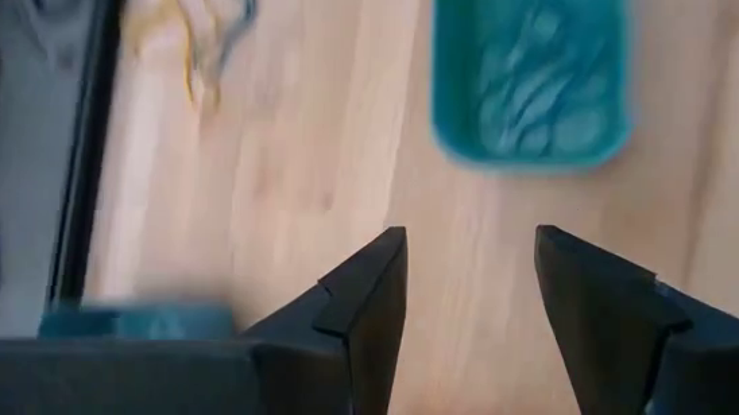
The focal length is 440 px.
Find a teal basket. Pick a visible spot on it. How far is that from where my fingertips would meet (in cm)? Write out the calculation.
Where the fingertips would meet: pixel (470, 253), depth: about 11.0 cm
Teal basket: pixel (529, 38), depth: about 28.3 cm
Forward = object depth - fingertip depth = 28.3 - 11.0 = 17.3 cm
Right of the fingertips: about 5.4 cm
Down from the fingertips: about -10.9 cm
Distance = sqrt(forward^2 + right^2 + down^2) = sqrt(17.3^2 + 5.4^2 + (-10.9)^2) = 21.1 cm
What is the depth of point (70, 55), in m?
0.409
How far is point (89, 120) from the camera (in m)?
0.400
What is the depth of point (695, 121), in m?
0.252
